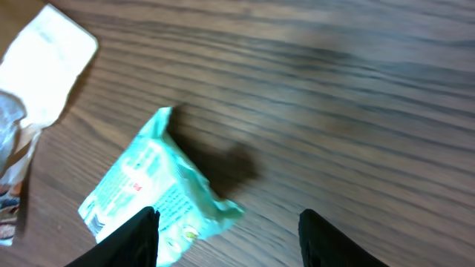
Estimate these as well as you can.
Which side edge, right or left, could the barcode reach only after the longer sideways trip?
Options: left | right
right
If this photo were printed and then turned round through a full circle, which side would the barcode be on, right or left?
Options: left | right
left
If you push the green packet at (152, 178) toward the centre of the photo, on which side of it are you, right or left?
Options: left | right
left
